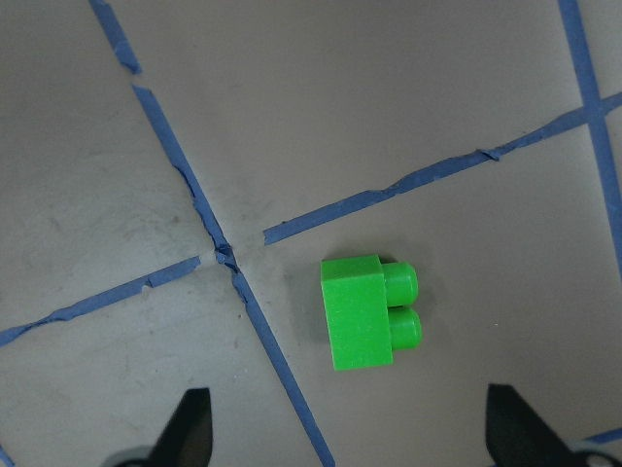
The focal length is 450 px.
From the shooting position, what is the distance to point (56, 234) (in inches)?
11.59

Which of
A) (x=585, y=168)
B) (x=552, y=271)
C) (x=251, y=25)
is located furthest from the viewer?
(x=552, y=271)

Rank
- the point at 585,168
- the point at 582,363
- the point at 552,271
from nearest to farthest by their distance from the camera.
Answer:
the point at 585,168 < the point at 552,271 < the point at 582,363

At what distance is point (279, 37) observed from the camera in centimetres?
25.3

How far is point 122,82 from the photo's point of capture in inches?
10.34

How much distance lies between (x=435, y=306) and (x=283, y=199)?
0.413 ft

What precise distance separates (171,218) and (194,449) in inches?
7.36

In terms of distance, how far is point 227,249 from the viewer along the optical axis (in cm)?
29.5

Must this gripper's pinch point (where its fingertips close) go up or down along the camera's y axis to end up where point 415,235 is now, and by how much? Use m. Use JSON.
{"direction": "up", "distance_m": 0.056}

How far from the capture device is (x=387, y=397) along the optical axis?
0.33 metres

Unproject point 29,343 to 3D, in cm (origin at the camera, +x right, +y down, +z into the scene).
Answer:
(-20.3, 7.9, 32.2)

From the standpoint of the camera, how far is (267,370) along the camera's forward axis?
1.066 feet

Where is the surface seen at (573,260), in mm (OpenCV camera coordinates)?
(169, 17, 292)

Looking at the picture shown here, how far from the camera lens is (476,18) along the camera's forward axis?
0.25 metres

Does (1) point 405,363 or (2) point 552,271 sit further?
(1) point 405,363

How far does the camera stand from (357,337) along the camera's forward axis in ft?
0.91

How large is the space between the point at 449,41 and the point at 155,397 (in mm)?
311

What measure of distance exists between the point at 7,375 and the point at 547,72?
0.42 meters

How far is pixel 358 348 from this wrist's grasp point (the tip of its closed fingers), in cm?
12.2

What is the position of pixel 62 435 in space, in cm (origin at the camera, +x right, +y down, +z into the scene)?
(-19.4, 15.6, 34.8)

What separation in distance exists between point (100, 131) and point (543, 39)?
262mm

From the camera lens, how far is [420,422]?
33.7 cm

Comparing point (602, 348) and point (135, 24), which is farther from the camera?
point (602, 348)

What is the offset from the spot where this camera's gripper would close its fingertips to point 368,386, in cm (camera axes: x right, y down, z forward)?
(2.9, 5.3, 16.8)

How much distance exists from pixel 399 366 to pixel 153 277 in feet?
0.60

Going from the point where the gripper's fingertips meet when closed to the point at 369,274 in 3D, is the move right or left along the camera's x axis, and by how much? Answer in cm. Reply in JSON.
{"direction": "right", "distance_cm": 2.2}
